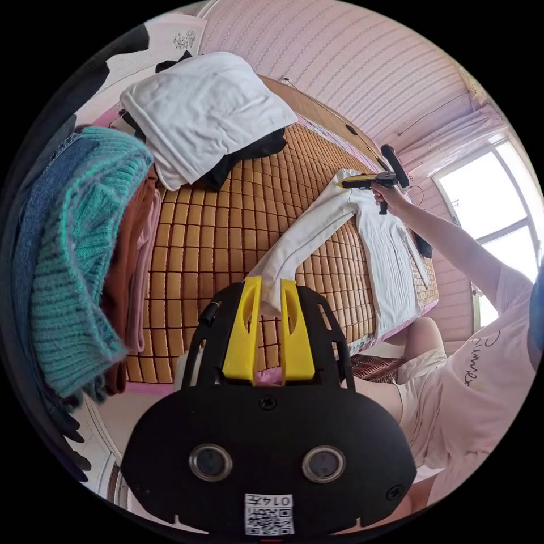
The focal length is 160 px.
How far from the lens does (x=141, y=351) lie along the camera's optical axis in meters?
0.161

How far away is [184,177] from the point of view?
202 millimetres

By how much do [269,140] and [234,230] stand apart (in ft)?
0.800

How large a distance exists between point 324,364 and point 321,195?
43.5 cm

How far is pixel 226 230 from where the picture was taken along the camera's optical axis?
26.5cm

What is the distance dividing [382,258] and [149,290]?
0.629 m

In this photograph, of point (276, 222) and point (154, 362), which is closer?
point (154, 362)

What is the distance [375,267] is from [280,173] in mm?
384

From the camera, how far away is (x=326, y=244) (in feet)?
1.184

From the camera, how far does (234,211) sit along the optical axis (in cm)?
27.8

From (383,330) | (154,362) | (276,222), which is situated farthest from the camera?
(383,330)

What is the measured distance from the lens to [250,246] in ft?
0.910

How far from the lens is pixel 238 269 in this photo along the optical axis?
0.260 metres

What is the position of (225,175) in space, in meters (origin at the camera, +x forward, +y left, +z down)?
(0.265, 0.093, -0.196)

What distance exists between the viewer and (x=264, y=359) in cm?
24.6

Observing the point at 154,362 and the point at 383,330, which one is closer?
the point at 154,362

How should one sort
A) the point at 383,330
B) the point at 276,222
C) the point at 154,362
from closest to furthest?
the point at 154,362 → the point at 276,222 → the point at 383,330

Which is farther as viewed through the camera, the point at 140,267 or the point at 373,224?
the point at 373,224

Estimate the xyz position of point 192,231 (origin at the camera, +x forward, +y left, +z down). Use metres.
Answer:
(0.240, 0.133, -0.076)

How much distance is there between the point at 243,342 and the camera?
72 millimetres

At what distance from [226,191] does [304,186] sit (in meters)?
0.215

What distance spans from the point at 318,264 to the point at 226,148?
28.8 cm

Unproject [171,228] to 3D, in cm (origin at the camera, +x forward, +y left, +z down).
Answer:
(22.6, 16.9, -8.0)
